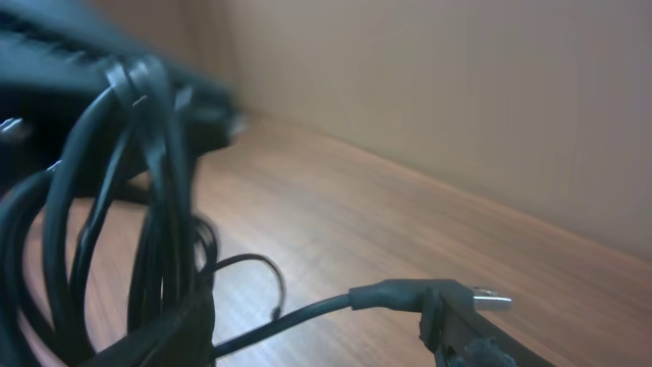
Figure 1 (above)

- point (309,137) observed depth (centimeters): 89.3
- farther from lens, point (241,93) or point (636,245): point (241,93)
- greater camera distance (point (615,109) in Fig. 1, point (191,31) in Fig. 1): point (191,31) in Fig. 1
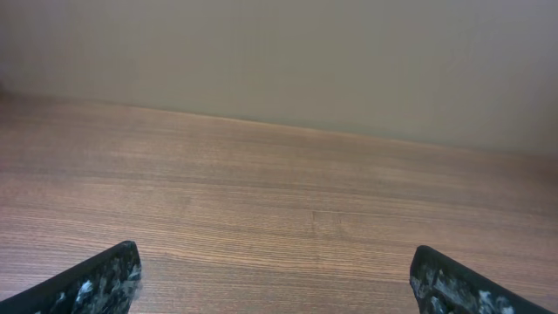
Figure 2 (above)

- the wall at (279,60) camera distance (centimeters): 57.2
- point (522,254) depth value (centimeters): 37.1
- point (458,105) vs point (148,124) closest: point (148,124)
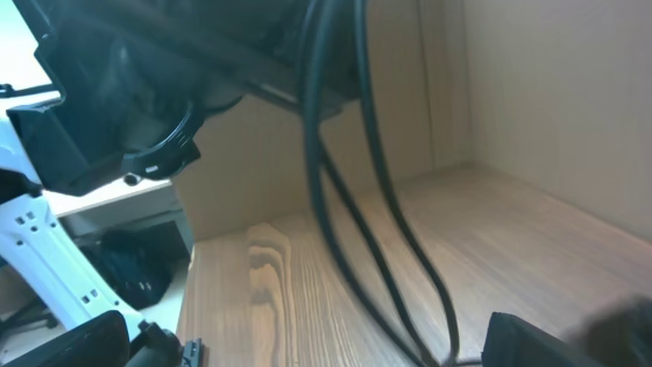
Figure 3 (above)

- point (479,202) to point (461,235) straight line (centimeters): 14.0
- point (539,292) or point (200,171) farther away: point (200,171)
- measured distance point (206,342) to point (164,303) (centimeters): 166.5
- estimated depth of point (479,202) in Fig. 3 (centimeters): 85.0
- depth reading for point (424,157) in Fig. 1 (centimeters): 70.6
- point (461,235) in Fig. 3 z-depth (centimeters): 74.8
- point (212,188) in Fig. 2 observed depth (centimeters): 40.0
